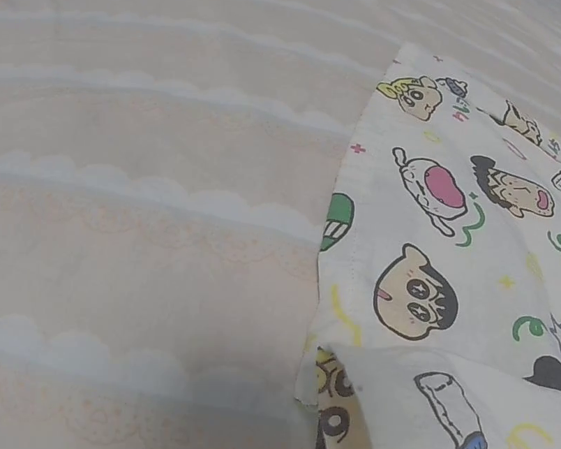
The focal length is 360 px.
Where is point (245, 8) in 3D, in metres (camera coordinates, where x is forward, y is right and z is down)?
(0.304, -0.039, -0.178)

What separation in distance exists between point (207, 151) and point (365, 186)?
81mm

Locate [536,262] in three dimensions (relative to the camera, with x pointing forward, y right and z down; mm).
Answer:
(169, 141, 15)

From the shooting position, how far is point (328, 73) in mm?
252

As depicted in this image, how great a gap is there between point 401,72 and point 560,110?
0.196 metres

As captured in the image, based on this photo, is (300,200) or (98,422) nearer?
(98,422)

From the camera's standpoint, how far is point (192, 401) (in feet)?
0.394

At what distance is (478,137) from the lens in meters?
0.227

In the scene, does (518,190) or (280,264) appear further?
(518,190)

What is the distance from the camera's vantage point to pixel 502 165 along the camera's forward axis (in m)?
0.215

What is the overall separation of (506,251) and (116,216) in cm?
19.1

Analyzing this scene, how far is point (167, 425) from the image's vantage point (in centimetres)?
11.5

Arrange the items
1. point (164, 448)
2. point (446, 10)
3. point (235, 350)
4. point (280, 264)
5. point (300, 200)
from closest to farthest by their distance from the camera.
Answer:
point (164, 448) → point (235, 350) → point (280, 264) → point (300, 200) → point (446, 10)

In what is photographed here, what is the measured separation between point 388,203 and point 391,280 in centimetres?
4.6

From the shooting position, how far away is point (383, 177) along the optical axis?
19.1 cm

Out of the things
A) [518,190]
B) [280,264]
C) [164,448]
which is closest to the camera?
[164,448]

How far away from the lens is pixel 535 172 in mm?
218

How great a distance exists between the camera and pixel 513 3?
1.741ft

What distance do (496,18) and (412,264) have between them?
1.558 ft

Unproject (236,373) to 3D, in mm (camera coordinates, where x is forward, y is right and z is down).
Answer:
(127, -18, 51)

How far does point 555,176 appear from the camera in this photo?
22.2 centimetres

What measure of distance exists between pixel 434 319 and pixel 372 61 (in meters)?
0.214

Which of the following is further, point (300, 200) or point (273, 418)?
point (300, 200)
